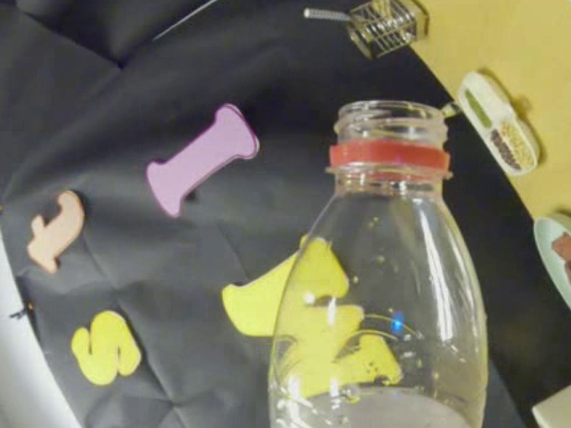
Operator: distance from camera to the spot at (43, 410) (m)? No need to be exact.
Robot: Roughly 1.30 meters.
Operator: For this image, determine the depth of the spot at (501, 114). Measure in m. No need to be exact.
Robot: Roughly 0.47 meters.
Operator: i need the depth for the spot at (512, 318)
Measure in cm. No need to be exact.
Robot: Roughly 65 centimeters.
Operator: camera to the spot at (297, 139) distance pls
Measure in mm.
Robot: Roughly 867 millimeters.
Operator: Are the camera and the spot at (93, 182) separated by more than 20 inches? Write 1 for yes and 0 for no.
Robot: 1
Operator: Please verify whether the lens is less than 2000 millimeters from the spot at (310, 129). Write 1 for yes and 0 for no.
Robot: 1
